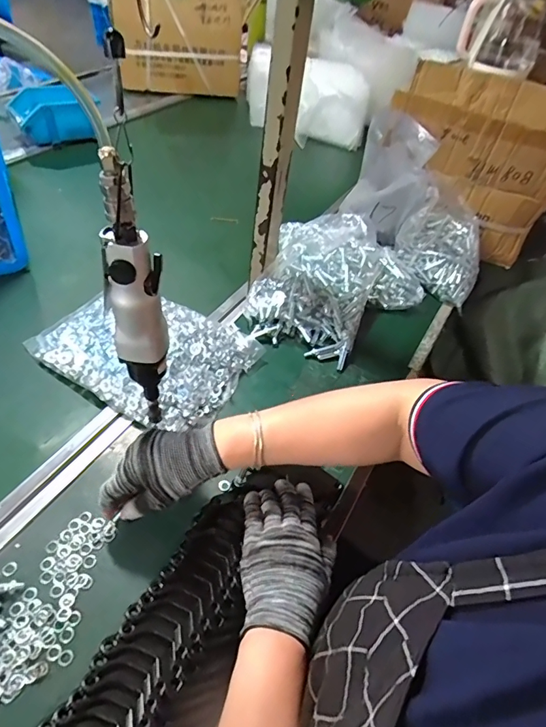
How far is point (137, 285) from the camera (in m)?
0.395
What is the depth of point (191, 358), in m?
0.586
